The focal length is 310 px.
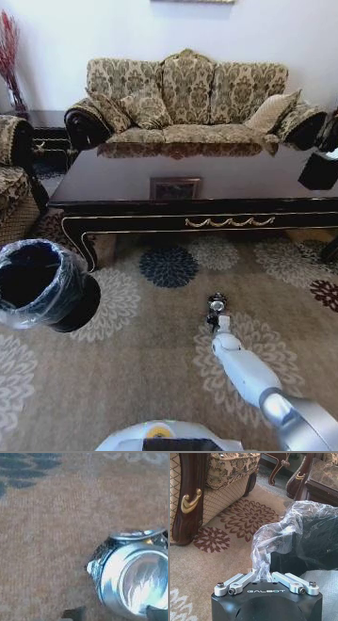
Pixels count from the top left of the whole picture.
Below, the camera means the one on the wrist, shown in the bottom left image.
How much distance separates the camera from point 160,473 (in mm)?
449

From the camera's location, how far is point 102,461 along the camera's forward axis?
0.470 meters

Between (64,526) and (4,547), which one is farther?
(64,526)

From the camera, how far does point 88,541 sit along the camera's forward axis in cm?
31.9

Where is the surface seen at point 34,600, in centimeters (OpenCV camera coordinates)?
(-4.0, 5.2, 25.6)

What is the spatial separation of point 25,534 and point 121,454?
0.242 metres

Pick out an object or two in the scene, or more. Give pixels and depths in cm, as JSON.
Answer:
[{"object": "small crushed silvery wad", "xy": [139, 574], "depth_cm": 23.5}]

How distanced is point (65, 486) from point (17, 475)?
70mm

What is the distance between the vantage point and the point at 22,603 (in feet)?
0.833

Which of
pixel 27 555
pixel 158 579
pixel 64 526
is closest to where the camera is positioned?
pixel 158 579

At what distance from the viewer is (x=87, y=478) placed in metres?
0.424

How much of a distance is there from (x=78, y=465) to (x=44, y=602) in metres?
0.256

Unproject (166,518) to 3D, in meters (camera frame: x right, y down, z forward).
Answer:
(0.097, -0.022, 0.359)

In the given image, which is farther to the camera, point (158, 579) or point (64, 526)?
point (64, 526)

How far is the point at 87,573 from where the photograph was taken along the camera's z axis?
0.930ft

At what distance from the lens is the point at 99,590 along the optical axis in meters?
0.239

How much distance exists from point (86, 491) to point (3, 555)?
0.479ft

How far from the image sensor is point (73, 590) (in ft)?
0.876
